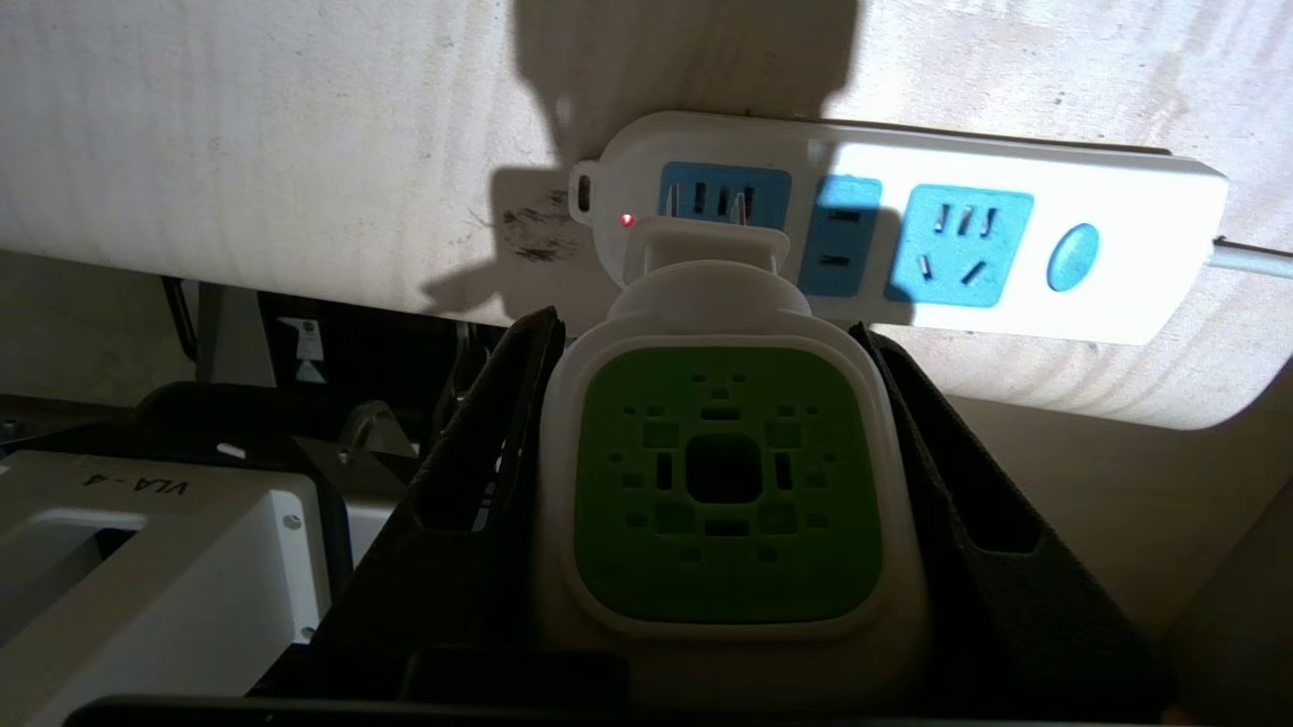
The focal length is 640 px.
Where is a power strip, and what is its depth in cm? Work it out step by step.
Position in the image: (963, 233)
Endpoints: (571, 200), (1208, 255)
Apparent size = sqrt((1208 - 571)**2 + (255 - 200)**2) = 639 px
True size ~ 22.2 cm
Distance = focal length * true size / apparent size = 640 * 22.2 / 639 = 22.2 cm
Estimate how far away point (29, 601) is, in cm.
34.3
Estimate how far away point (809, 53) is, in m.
0.214
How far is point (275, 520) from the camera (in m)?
0.393
